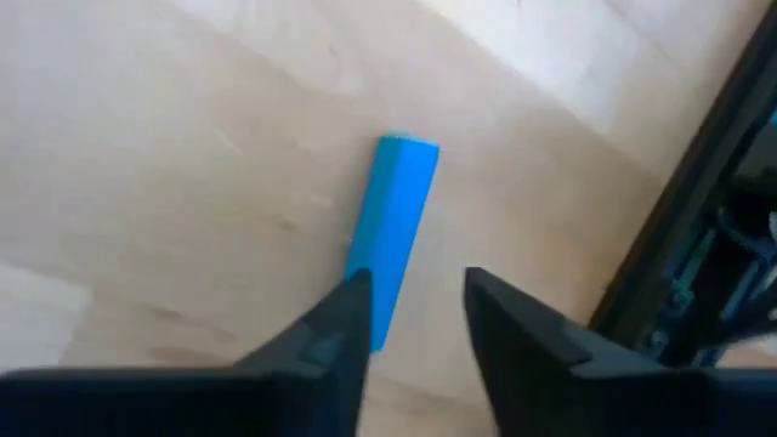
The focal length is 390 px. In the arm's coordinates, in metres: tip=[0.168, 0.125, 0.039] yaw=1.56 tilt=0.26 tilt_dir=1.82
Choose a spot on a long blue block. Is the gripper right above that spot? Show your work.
Long blue block: at (406, 157)
Where the gripper would land: (406, 257)
Gap right in the picture: about 0.001 m
Gap up in the picture: about 0.032 m
Picture right, in the arm's axes = (cos(yaw), sin(yaw)) = (cos(1.56), sin(1.56)) = (0.011, 1.000)
Picture up, in the arm's axes = (-sin(yaw), cos(yaw)) = (-1.000, 0.011)
Move = gap right * picture right + gap up * picture up = 0.001 * (0.011, 1.000) + 0.032 * (-1.000, 0.011) = (-0.032, 0.001) m
Goal = tip + move = (0.168, 0.125) + (-0.032, 0.001) = (0.136, 0.126) m
Length of the move = sqrt((-0.032)^2 + 0.001^2) = 0.032 m
Lined up (within 0.02 m)? 0.032 >= 0.02, so no
